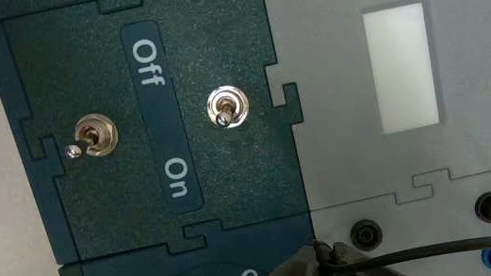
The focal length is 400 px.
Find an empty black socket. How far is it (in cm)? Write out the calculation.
Position in the image: (367, 235)
Edges: (350, 235), (382, 235)
Size in pixels = 382 − 350 = 32 px
True size ≈ 1.4 cm
Distance from the camera = focal length × true size ÷ size in pixels = 400 × 1.4 ÷ 32 = 17.5 cm
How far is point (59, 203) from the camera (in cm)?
16.4
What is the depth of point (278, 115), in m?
0.16
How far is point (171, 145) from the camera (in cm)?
16.2
